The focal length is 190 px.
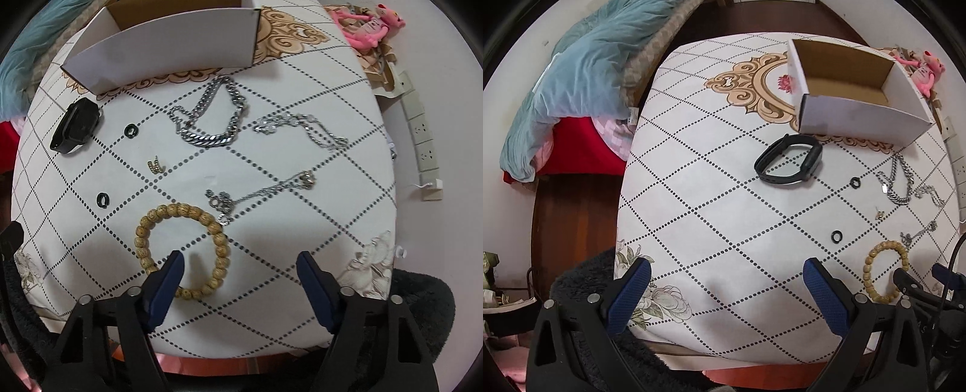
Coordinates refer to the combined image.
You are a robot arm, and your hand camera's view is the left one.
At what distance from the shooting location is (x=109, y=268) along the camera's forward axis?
13.1 centimetres

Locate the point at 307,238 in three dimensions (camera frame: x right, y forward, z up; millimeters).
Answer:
(53, 138, -26)

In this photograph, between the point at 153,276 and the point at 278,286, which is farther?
the point at 278,286

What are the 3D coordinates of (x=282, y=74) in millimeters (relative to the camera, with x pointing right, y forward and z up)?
(40, 143, 125)

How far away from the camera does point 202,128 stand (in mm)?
138

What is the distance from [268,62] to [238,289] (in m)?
0.209

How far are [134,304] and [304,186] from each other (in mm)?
135

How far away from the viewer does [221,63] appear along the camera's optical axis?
0.135m

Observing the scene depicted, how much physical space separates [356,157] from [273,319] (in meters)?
0.161

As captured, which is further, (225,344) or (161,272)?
(225,344)

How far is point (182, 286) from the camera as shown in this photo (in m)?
0.133

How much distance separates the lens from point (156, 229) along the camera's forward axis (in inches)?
5.30

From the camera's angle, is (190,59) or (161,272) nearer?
(161,272)

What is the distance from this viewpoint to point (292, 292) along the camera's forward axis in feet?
0.445

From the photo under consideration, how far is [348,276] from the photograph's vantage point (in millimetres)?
137

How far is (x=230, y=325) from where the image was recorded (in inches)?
5.22

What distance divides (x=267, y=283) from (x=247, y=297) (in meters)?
0.019
